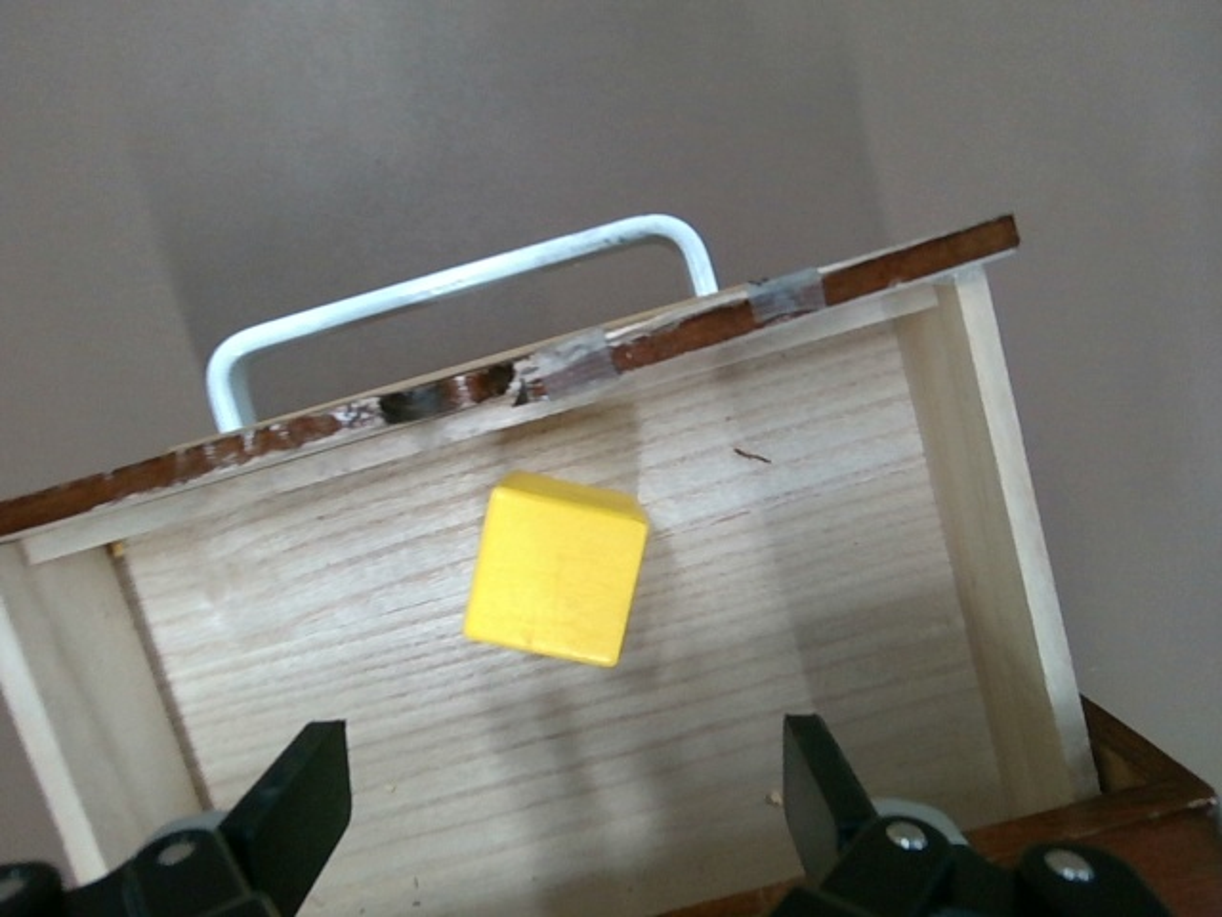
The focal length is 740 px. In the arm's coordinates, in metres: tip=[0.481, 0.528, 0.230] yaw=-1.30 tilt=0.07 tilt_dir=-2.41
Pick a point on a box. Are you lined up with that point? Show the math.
Box: pixel (812, 434)
Spot straight below the gripper: (571, 612)
Gap right in the picture ≈ 0.090 m
Gap up in the picture ≈ 0.047 m
Picture right, in the arm's axes = (cos(yaw), sin(yaw)) = (cos(-1.30), sin(-1.30)) = (0.267, -0.964)
Picture up, in the arm's axes = (-sin(yaw), cos(yaw)) = (0.964, 0.267)
Move = gap right × picture right + gap up × picture up = 0.090 × (0.267, -0.964) + 0.047 × (0.964, 0.267) = (0.069, -0.074) m
New position = tip + move = (0.481, 0.528) + (0.069, -0.074) = (0.550, 0.454) m
Length of the move = √(0.069² + (-0.074)²) = 0.101 m
Lined up (within 0.02 m)? 0.101 ≥ 0.02, so no
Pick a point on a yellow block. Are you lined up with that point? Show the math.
Yellow block: pixel (562, 545)
Spot straight below the gripper: (571, 612)
Gap right in the picture ≈ -0.002 m
Gap up in the picture ≈ 0.021 m
Picture right, in the arm's axes = (cos(yaw), sin(yaw)) = (cos(-1.30), sin(-1.30)) = (0.267, -0.964)
Picture up, in the arm's axes = (-sin(yaw), cos(yaw)) = (0.964, 0.267)
Move = gap right × picture right + gap up × picture up = -0.002 × (0.267, -0.964) + 0.021 × (0.964, 0.267) = (0.020, 0.008) m
New position = tip + move = (0.481, 0.528) + (0.020, 0.008) = (0.501, 0.536) m
Length of the move = √(0.020² + 0.008²) = 0.022 m
Lined up (within 0.02 m)? 0.022 ≥ 0.02, so no
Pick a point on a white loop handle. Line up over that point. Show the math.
White loop handle: pixel (226, 367)
Spot straight below the gripper: (571, 612)
Gap right in the picture ≈ -0.107 m
Gap up in the picture ≈ 0.077 m
Picture right, in the arm's axes = (cos(yaw), sin(yaw)) = (cos(-1.30), sin(-1.30)) = (0.267, -0.964)
Picture up, in the arm's axes = (-sin(yaw), cos(yaw)) = (0.964, 0.267)
Move = gap right × picture right + gap up × picture up = -0.107 × (0.267, -0.964) + 0.077 × (0.964, 0.267) = (0.046, 0.124) m
New position = tip + move = (0.481, 0.528) + (0.046, 0.124) = (0.527, 0.652) m
Length of the move = √(0.046² + 0.124²) = 0.132 m
Lined up already (within 0.02 m)? 0.132 ≥ 0.02, so no
